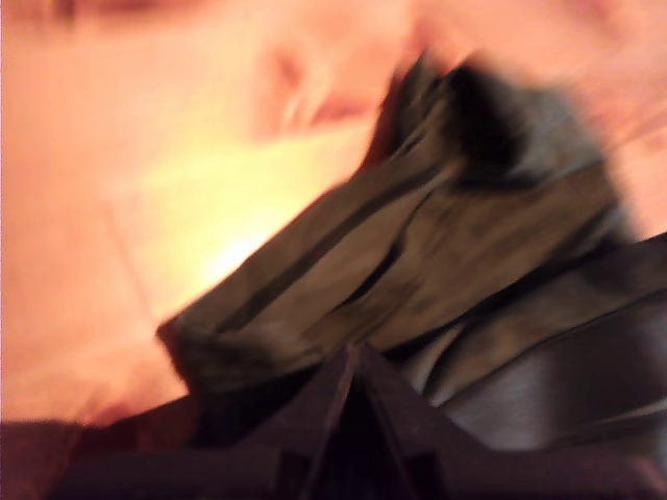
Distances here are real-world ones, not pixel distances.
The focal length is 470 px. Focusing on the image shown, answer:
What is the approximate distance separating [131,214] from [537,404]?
0.530 ft

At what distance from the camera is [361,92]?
0.609ft

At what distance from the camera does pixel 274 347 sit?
0.483ft

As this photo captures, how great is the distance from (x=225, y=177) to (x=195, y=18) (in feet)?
0.190

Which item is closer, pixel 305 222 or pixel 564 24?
pixel 305 222

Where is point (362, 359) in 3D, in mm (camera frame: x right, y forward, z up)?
(4, 118, -25)

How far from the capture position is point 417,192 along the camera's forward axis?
7.15 inches

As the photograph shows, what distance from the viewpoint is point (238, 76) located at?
0.165 meters

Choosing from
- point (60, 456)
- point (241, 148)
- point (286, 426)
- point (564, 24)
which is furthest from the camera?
point (564, 24)

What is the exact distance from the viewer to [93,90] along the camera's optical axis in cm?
14.4

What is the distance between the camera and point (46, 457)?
12.1 cm

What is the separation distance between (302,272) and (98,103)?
0.266 ft

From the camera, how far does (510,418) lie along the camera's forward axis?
179 millimetres

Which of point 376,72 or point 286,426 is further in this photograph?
point 376,72

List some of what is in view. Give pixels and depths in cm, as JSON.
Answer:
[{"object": "rumpled cloth", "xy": [418, 240], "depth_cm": 18.0}]

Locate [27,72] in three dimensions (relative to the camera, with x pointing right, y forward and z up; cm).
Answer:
(-9.3, 13.8, 5.5)

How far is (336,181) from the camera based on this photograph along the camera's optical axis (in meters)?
0.173

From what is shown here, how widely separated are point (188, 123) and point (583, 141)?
0.180 metres
